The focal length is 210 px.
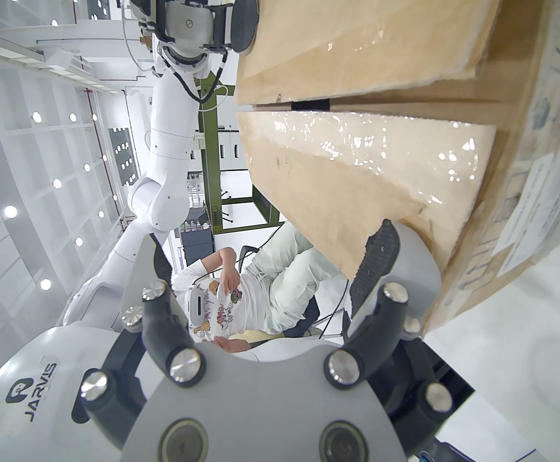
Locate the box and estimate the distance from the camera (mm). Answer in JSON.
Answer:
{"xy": [363, 174], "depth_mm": 110}

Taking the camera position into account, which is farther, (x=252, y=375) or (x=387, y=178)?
(x=387, y=178)

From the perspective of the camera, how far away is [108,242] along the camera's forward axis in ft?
19.70

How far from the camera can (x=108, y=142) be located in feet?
20.16

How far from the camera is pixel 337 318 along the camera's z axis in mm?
926

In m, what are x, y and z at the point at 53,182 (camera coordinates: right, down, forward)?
(-4.977, -0.947, 4.486)

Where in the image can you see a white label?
[526,209]

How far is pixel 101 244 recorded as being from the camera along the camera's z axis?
578.3 centimetres

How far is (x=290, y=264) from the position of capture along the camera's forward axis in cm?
86.9

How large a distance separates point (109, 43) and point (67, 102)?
194.3 cm

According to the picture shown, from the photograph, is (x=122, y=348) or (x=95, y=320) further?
(x=95, y=320)

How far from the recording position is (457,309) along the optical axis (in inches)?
4.27

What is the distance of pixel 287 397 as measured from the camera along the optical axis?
0.05 m

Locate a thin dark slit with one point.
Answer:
(309, 106)

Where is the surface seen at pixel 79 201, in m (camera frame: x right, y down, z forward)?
(-4.965, -0.583, 5.206)

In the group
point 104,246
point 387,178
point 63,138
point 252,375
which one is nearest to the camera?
point 252,375

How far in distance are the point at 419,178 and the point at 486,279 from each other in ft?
0.27

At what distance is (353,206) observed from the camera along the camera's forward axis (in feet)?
0.41

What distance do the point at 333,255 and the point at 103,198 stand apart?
25.776 ft

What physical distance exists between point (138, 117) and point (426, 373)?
25.372ft
